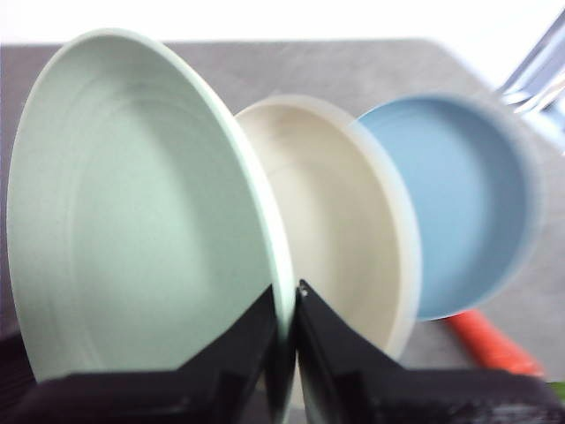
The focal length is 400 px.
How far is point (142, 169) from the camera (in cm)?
17.9
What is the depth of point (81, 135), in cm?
19.1
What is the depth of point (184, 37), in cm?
59.6
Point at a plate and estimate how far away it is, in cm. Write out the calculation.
Position in the image: (462, 165)
Opposite edges: (430, 95), (490, 295)
Apparent size = √((490 - 430)² + (295 - 95)²) = 209 px
Real size ≈ 17.5 cm
Distance from the camera = focal length × real size / apparent size = 400 × 17.5 / 209 = 33.5 cm
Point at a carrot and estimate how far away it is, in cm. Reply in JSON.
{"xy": [491, 348], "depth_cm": 39.8}
